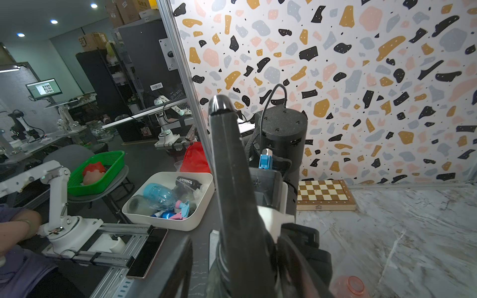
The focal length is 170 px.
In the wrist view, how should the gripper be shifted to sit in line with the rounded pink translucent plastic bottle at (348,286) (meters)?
0.22 m right; 0.29 m down
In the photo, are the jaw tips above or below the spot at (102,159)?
below
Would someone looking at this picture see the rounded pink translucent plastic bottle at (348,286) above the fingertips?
no
